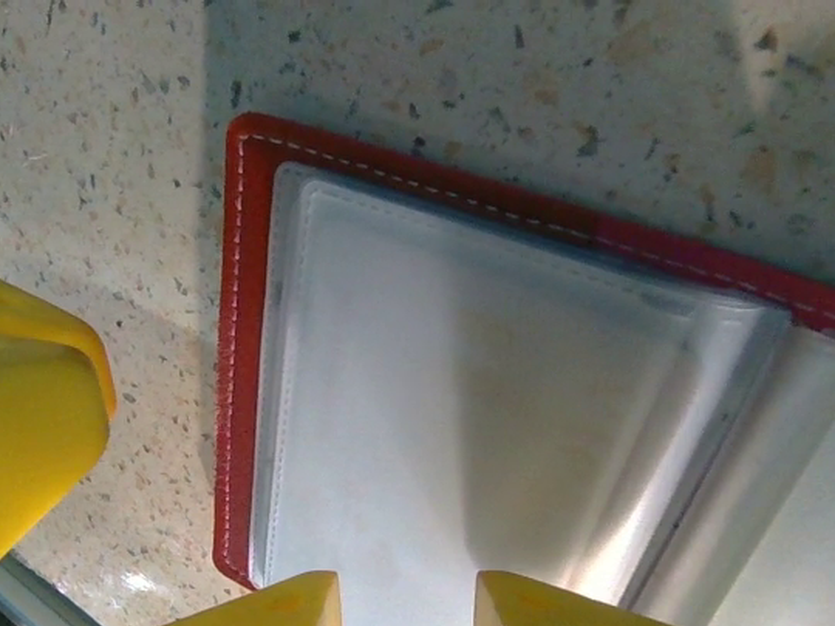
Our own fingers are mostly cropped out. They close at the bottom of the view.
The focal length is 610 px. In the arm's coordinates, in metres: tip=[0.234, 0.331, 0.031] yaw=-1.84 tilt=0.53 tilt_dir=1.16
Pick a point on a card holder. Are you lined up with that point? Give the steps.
Card holder: pixel (549, 509)
Where the gripper would land: (431, 571)
Gap right in the image ≈ 0.019 m
Gap up in the image ≈ 0.019 m
Image right, in the arm's axes = (cos(yaw), sin(yaw)) = (cos(-1.84), sin(-1.84)) = (-0.266, -0.964)
Image up, in the arm's axes = (-sin(yaw), cos(yaw)) = (0.964, -0.266)
Move = gap right × image right + gap up × image up = 0.019 × (-0.266, -0.964) + 0.019 × (0.964, -0.266) = (0.013, -0.023) m
Goal = tip + move = (0.234, 0.331) + (0.013, -0.023) = (0.247, 0.308) m
Distance to move = √(0.013² + (-0.023)²) = 0.026 m
Lined up (within 0.02 m)? 0.026 ≥ 0.02, so no
